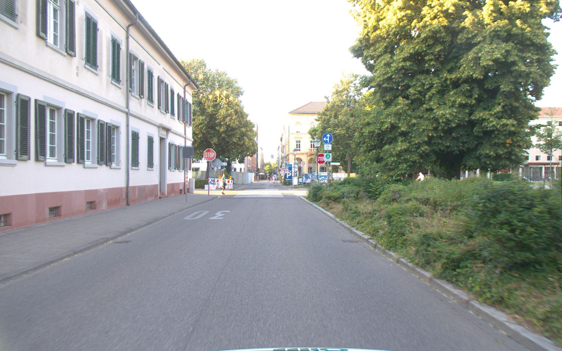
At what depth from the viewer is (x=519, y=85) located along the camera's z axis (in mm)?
23416

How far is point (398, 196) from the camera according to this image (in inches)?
660

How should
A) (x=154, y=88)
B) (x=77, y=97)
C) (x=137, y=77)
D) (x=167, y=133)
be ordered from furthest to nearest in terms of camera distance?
(x=167, y=133)
(x=154, y=88)
(x=137, y=77)
(x=77, y=97)

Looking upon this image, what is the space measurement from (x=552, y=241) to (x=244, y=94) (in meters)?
55.0

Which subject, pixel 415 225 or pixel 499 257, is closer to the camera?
pixel 499 257

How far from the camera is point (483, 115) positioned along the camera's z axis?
927 inches

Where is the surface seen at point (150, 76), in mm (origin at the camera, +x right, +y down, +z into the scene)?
(-7330, -5005, 25742)

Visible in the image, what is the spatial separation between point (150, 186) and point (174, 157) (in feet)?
21.7

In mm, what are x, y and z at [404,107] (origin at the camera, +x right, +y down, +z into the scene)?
(6197, -3240, 24711)

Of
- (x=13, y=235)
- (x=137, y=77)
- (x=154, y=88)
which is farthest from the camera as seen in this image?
(x=154, y=88)

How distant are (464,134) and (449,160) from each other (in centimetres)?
322

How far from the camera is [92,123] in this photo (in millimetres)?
17635

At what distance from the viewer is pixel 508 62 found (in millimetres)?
22916

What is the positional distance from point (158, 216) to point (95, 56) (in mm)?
6161

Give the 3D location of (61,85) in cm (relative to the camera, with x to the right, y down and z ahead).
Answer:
(-687, -256, 1452)

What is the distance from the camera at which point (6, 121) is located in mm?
11929

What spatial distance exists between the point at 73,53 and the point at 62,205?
4714 millimetres

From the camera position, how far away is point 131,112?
22.0 m

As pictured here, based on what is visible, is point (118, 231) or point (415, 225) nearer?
point (415, 225)

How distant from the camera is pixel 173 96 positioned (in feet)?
104

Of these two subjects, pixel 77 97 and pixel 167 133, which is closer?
pixel 77 97

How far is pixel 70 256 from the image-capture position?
9.36m

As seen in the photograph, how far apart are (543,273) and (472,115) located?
20.0 meters
